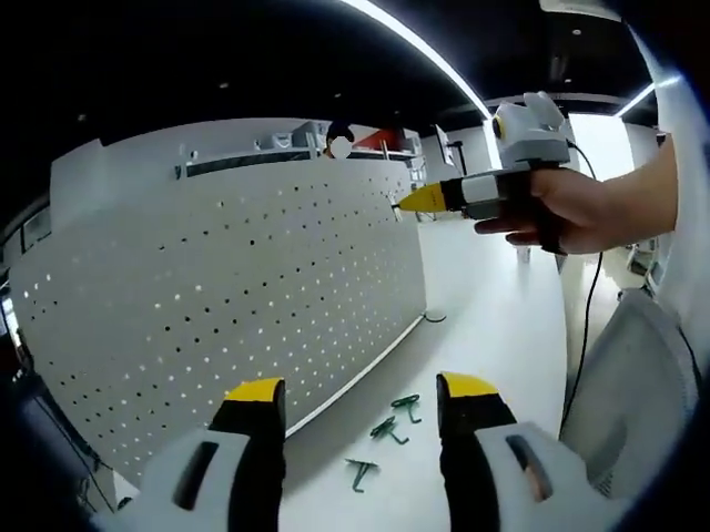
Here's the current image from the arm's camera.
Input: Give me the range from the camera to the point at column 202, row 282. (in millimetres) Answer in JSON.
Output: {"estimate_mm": 208}
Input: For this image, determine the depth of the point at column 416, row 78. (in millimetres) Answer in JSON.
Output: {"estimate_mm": 2537}
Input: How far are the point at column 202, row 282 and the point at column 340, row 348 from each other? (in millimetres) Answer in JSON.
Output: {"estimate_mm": 233}
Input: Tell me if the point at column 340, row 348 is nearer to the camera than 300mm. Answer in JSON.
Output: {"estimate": false}
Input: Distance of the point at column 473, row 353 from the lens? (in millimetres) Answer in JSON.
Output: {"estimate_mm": 389}
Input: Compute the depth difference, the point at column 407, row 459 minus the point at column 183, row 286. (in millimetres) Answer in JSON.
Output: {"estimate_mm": 30}
